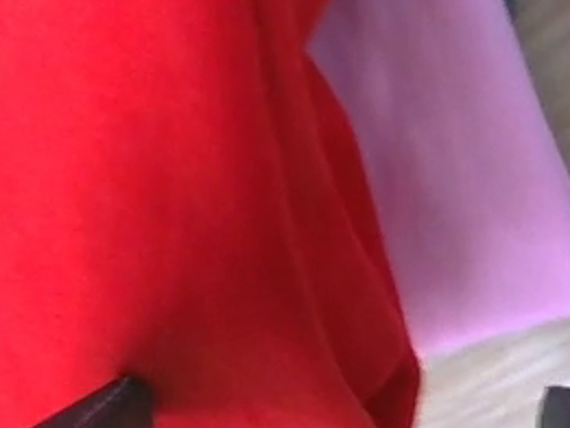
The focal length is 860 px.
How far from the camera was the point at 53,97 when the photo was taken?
162mm

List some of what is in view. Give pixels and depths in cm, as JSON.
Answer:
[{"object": "pink shirt", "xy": [461, 125], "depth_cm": 17.5}]

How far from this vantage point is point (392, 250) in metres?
0.183

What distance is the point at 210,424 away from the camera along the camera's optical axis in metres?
0.159

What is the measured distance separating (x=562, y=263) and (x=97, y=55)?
9.9cm

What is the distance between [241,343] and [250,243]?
0.059ft

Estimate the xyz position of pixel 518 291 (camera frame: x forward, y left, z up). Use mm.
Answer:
(177, -49, -16)

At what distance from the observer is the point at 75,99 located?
0.522 ft

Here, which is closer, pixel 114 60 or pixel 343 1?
pixel 114 60

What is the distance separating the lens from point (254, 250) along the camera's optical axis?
14.5cm

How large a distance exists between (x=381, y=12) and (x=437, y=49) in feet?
0.046

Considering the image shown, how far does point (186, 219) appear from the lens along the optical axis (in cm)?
14.9

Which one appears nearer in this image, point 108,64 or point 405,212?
point 108,64

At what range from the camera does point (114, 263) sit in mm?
157

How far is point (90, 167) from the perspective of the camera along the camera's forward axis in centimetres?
15.9

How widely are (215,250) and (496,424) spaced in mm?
117

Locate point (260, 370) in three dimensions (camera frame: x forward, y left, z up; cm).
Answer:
(14.9, 0.4, -2.7)

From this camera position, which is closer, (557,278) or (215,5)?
(215,5)
